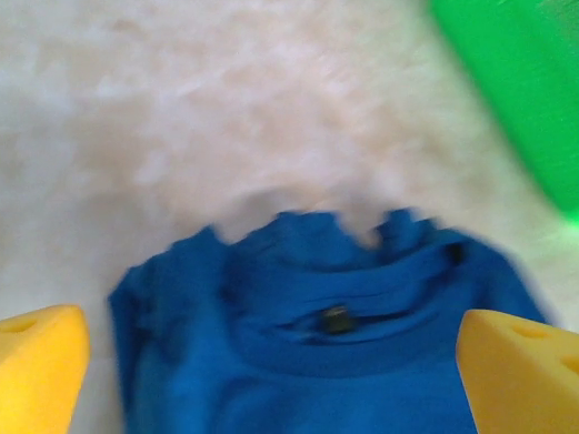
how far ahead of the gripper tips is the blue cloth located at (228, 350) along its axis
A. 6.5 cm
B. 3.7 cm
A.
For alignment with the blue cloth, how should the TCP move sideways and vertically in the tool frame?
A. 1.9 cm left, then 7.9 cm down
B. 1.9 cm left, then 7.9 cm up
A.
